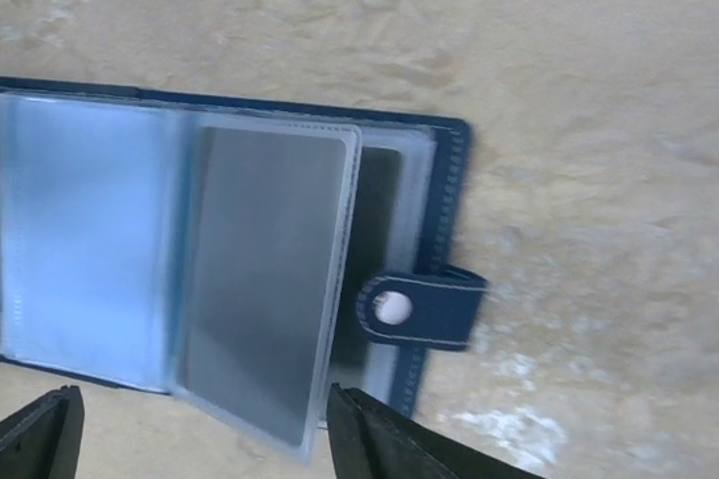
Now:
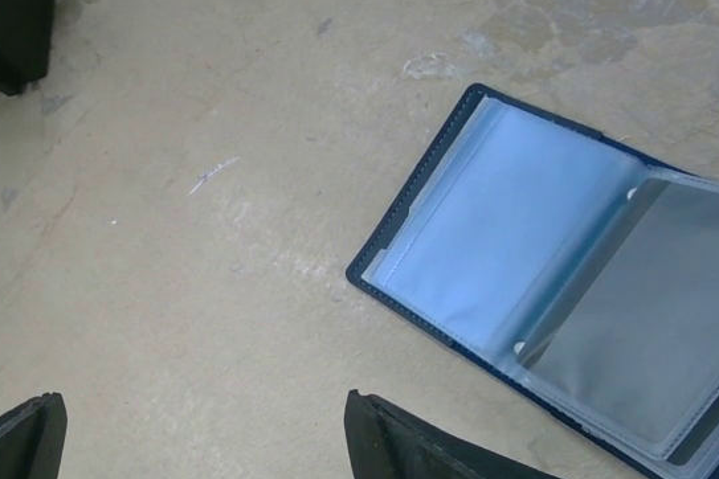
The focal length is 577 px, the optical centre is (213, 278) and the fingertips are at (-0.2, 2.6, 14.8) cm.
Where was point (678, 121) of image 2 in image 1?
[206, 35]
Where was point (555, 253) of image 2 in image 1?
[157, 241]
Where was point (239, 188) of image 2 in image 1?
out of view
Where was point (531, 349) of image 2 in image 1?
[182, 361]
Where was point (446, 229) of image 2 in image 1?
[42, 257]
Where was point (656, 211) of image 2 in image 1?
[218, 167]
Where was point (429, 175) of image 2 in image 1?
out of view
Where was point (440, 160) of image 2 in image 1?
out of view
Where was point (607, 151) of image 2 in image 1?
[148, 113]
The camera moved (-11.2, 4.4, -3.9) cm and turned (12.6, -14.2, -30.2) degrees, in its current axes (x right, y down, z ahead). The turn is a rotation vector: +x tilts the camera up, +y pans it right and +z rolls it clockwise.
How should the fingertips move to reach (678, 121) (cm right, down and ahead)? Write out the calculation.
Match in image 1: (206, 35)
Lens distortion: small
Without the rotation = (206, 35) rotated by (-12.6, 14.2, 30.2) degrees = (433, 226)
Parallax in x = 433 − 678 = -245 px
Pixels from centre = 433 − 213 = 220 px
Depth = (focal length × move right − pixels from centre × move ahead) ÷ parallax = (577 × (-11.2) − 220 × (-3.9)) ÷ (-245) = (-6462.4 − (-858)) ÷ (-245) = -5604.4 ÷ (-245) = 22.9 cm
Right of the camera ≈ 18.8 cm
Down from the camera ≈ -6.3 cm
From the fingertips = (right, down, depth) − fingertips = (18.8, -6.3, 22.9) − (-0.2, 2.6, 14.8) = (19.0, -8.9, 8.1) cm
Between the fingers? no
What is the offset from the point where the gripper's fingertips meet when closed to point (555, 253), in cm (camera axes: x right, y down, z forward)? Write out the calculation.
Match in image 1: (157, 241)
Lens distortion: small
Without the rotation = (157, 241) rotated by (-12.6, 14.2, 30.2) degrees = (288, 378)
Parallax in x = 288 − 555 = -267 px
Pixels from centre = 288 − 213 = 75 px
Depth = (focal length × move right − pixels from centre × move ahead) ÷ parallax = (577 × (-11.2) − 75 × (-3.9)) ÷ (-267) = (-6462.4 − (-292.5)) ÷ (-267) = -6169.9 ÷ (-267) = 23.1 cm
Right of the camera ≈ 13.9 cm
Down from the camera ≈ -1.0 cm
From the fingertips = (right, down, depth) − fingertips = (13.9, -1.0, 23.1) − (-0.2, 2.6, 14.8) = (14.1, -3.6, 8.3) cm
Between the fingers? no
